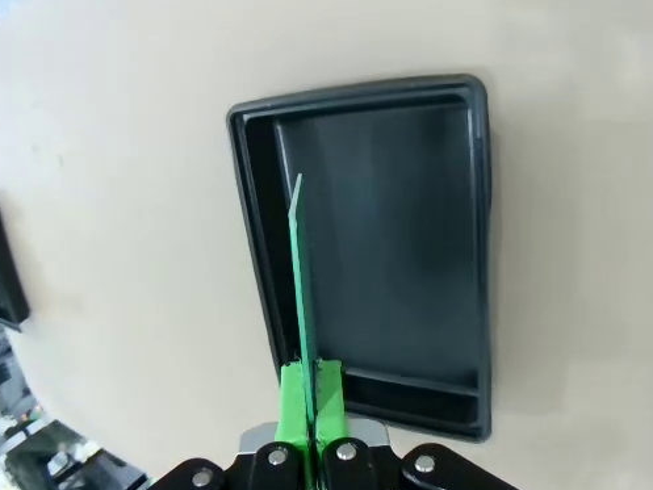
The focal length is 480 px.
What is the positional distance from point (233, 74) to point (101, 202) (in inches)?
7.48

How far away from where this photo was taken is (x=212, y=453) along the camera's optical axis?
0.43m

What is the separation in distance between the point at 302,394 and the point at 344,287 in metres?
0.16

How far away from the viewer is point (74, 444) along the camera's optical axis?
2470 mm

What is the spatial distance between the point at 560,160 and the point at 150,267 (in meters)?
0.32

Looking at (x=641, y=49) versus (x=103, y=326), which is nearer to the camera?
(x=641, y=49)

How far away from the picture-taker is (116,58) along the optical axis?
1.051 feet

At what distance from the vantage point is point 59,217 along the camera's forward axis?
0.43 meters

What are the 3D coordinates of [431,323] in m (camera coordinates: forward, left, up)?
(0.260, -0.059, -0.044)

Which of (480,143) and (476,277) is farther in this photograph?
(476,277)

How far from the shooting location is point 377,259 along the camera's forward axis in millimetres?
265

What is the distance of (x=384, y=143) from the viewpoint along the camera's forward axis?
0.24 m

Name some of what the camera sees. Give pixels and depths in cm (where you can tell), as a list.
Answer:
- BCB (301, 292)
- bare black tray (407, 235): 25.0 cm

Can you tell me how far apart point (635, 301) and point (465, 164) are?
0.11 metres

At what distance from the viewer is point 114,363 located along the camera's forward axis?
47.1 cm

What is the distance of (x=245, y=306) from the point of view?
0.34m

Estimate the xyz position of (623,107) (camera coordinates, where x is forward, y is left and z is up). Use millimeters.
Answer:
(177, -132, 63)

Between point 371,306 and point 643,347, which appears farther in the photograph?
point 371,306
